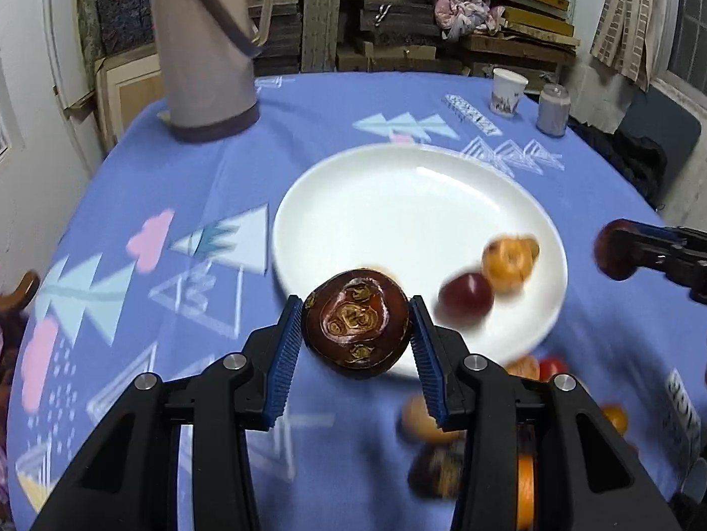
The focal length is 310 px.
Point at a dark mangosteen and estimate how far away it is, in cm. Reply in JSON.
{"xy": [356, 328], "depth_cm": 10.3}
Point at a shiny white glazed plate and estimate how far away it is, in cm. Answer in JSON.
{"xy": [405, 204], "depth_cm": 31.6}
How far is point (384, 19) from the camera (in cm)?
118.1
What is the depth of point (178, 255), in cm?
26.2
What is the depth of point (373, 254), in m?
0.268
